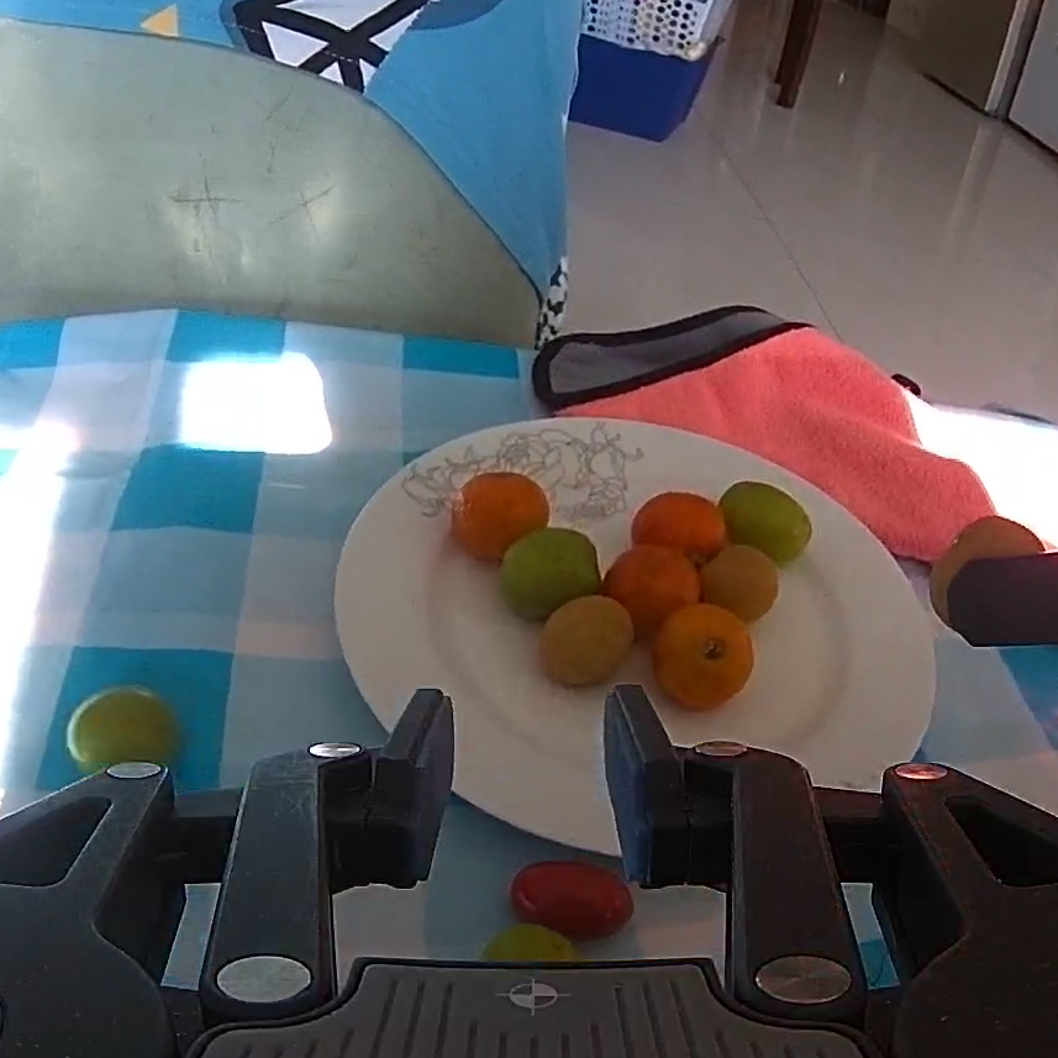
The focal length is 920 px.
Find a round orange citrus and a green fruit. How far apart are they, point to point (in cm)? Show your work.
Round orange citrus: pixel (496, 508), depth ~ 31.4 cm
Green fruit: pixel (764, 519), depth ~ 33.2 cm
Offset across the image ~ 9.7 cm
Depth offset = 33.2 - 31.4 = 1.8 cm
Straight-line distance = sqrt(offset across the image**2 + depth offset**2) = sqrt(9.7**2 + 1.8**2) = 9.9 cm
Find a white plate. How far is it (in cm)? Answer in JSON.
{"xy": [840, 696], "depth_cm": 28.8}
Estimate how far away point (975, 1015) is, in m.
0.052
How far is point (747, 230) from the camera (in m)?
1.484
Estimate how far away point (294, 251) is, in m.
0.420
